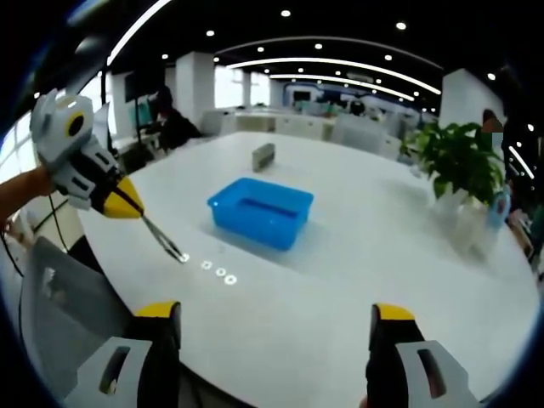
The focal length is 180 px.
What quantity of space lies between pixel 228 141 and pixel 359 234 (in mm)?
869

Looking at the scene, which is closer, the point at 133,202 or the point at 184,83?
the point at 133,202

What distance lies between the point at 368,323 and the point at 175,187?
21.90 inches

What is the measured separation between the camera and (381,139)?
1260 millimetres

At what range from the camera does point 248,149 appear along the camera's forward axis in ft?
2.592

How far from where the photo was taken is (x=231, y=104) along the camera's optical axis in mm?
4436

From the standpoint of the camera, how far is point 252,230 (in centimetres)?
30.1

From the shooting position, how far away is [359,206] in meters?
0.423

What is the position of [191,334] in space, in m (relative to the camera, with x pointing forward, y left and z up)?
(0.171, 0.101, -0.144)

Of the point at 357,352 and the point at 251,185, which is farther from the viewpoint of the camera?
the point at 251,185

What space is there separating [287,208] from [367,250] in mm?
182

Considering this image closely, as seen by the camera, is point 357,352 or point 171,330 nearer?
point 171,330

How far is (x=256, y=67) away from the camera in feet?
13.394

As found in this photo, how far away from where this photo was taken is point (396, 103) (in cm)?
346.9

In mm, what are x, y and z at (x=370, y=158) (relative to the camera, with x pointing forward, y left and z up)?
(818, -501, 307)

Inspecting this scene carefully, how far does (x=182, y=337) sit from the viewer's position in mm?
165

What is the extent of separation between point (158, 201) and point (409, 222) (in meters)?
0.664
